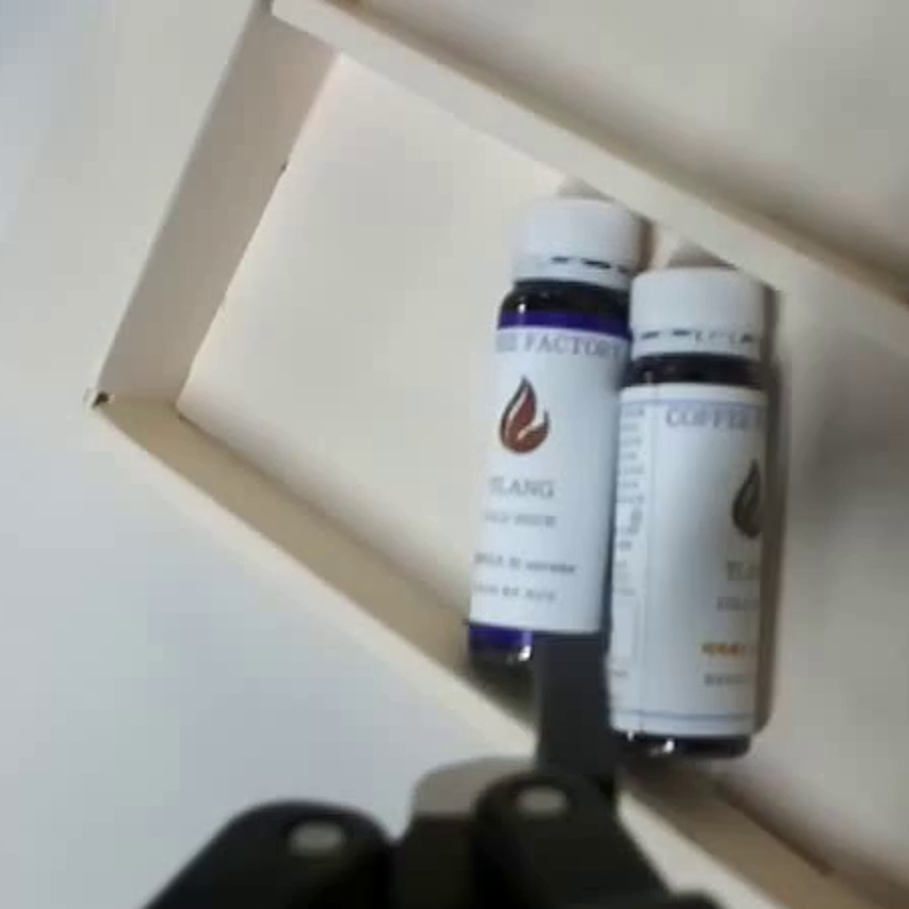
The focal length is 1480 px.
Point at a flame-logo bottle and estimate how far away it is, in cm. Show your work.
Position in the image: (565, 339)
Edges: (527, 672), (576, 201)
Apparent size = √((576 − 527)² + (672 − 201)²) = 474 px
Actual size ≈ 8.3 cm
Depth = focal length × actual size ÷ apparent size = 1480 × 8.3 ÷ 474 = 25.9 cm
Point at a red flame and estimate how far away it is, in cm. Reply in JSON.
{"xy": [521, 420], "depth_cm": 25.8}
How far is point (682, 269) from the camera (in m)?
0.243
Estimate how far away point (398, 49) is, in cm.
25.9
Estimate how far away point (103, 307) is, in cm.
28.4
